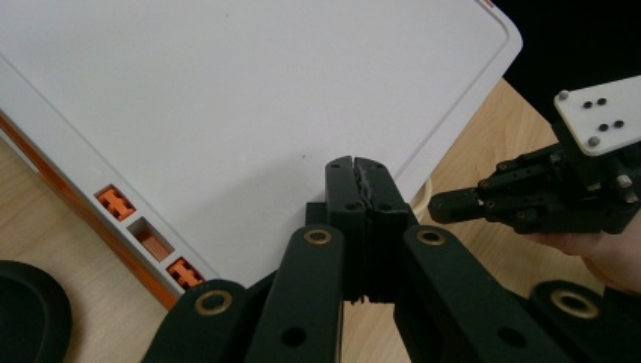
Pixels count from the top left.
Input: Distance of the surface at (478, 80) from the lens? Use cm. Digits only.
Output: 16.6
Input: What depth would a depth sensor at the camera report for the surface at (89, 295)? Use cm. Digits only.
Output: 21.4
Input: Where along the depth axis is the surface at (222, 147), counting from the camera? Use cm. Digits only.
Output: 10.6
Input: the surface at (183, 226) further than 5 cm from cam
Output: Yep.
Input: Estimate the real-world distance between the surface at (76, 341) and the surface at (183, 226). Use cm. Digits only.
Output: 18.1
